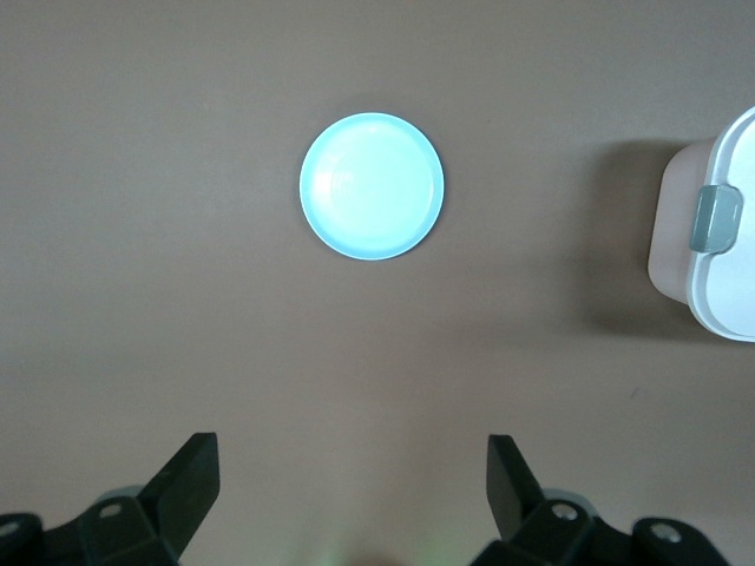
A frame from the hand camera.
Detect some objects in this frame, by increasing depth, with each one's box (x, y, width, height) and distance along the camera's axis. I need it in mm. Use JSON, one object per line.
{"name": "white plastic container", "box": [649, 108, 106, 234], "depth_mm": 451}
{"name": "light blue round plate", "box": [300, 113, 144, 148], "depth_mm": 597}

